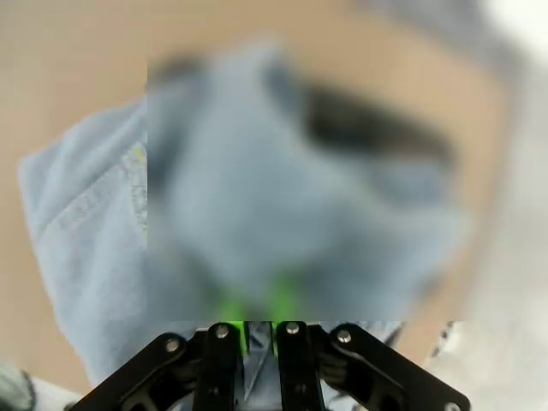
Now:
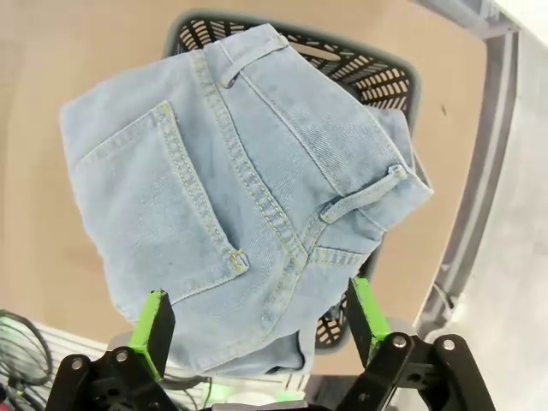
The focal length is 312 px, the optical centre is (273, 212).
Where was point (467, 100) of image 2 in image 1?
[486, 155]
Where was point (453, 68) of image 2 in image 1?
[474, 120]
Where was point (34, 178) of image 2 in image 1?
[8, 228]
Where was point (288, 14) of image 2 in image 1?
[297, 54]
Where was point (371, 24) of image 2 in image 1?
[390, 68]
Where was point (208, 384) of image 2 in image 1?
out of view
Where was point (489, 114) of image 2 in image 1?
hidden
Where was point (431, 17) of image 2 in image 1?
[455, 60]
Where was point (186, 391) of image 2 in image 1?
out of view
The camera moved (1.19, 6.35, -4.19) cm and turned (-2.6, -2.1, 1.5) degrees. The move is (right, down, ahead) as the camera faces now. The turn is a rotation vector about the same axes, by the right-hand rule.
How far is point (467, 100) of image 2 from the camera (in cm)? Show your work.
Same point in image 1: (486, 155)
Lens distortion: too large to triangulate
Depth ≈ 37.6 cm
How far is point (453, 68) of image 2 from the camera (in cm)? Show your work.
Same point in image 1: (474, 120)
Lens distortion: too large to triangulate
Depth ≈ 36.1 cm
